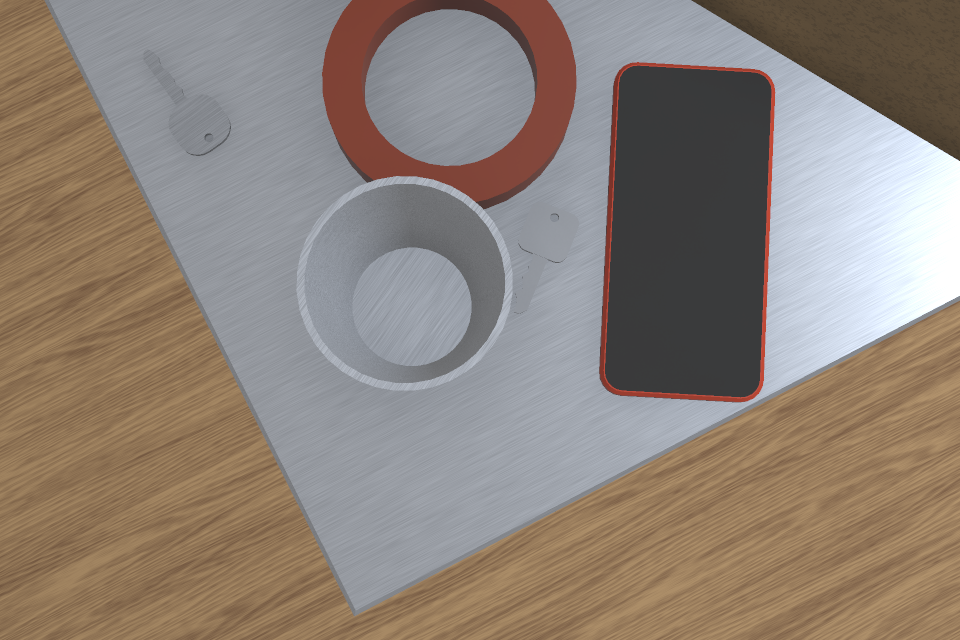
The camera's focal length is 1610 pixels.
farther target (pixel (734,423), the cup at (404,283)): Pixel (734,423).
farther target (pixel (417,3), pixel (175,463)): Pixel (175,463).
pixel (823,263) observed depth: 714 mm.
